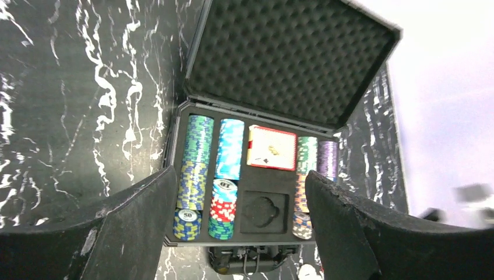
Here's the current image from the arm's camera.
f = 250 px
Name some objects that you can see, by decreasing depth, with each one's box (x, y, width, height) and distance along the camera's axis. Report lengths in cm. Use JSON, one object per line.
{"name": "poker chip", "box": [317, 141, 21, 40], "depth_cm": 47.7}
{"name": "poker chip", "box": [297, 136, 20, 38], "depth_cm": 45.4}
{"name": "poker chip", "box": [294, 173, 15, 40], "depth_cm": 43.9}
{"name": "poker chip", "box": [292, 211, 20, 29], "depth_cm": 43.4}
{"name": "black poker chip case", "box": [164, 0, 236, 246], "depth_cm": 42.9}
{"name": "poker chip", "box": [215, 119, 29, 61], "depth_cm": 38.0}
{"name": "poker chip", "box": [209, 178, 29, 62], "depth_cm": 36.9}
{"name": "poker chip", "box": [182, 115, 32, 49], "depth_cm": 36.3}
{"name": "poker chip", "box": [177, 161, 30, 49], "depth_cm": 35.2}
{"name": "poker chip", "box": [173, 209, 29, 32], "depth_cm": 34.9}

